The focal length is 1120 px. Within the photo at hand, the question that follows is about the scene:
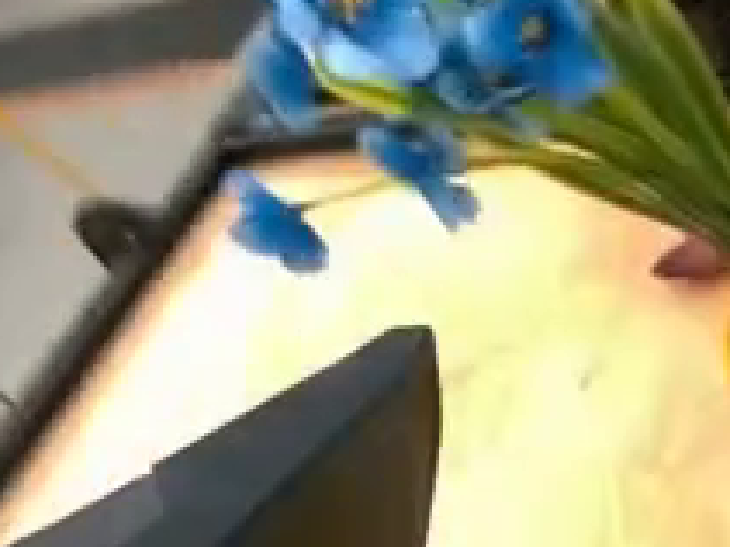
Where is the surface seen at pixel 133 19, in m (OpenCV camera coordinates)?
(-0.697, -0.804, 3.740)

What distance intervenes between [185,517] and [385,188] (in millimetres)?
645

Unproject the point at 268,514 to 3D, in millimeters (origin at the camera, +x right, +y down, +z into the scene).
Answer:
(-6, 15, 77)

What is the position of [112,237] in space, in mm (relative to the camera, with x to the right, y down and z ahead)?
(-157, -25, 792)

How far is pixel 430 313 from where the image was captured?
608mm

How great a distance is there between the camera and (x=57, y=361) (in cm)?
72.7

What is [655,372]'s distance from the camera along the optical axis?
1.628 feet

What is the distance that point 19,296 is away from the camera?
278.2 centimetres

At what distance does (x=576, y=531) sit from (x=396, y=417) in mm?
384

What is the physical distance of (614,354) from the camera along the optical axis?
51.9 centimetres

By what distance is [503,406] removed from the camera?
533 mm

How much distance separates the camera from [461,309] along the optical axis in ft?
1.958

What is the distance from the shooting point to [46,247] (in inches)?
113.78

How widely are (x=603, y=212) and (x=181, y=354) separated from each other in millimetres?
262

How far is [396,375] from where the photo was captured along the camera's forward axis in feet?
0.325

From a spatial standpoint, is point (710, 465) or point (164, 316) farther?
point (164, 316)

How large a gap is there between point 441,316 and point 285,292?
0.122 metres

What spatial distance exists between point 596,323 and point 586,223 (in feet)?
0.249

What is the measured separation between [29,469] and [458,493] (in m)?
0.285
